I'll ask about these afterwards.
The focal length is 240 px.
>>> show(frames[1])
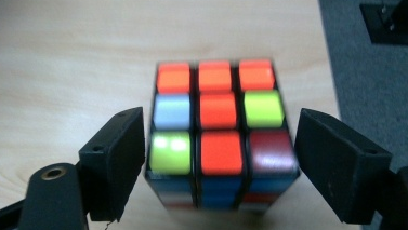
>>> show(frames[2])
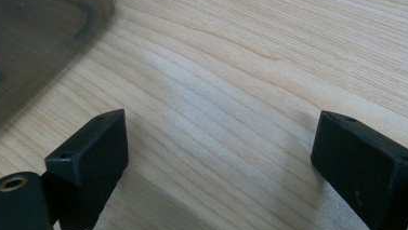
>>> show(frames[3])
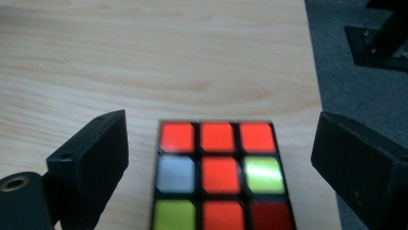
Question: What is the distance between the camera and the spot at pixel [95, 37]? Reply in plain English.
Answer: 0.234m, roughly.

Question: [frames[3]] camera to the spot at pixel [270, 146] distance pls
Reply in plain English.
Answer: Estimated at 0.101m.

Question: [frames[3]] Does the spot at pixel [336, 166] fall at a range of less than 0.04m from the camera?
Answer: No.

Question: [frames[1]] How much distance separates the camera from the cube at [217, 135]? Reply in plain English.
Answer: I'd say 0.088m.

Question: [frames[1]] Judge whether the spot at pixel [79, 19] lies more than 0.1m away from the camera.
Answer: Yes.

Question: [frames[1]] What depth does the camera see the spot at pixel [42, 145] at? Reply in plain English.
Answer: It's about 0.155m away.

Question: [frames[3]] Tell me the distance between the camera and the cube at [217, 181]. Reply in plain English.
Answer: The depth is 0.087m.

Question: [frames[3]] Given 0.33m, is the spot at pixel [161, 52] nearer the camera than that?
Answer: Yes.

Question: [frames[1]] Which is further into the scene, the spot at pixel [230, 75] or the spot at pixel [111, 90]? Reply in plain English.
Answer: That's the spot at pixel [111, 90].

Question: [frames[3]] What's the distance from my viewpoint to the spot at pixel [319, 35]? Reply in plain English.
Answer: Roughly 1.299m from the viewpoint.

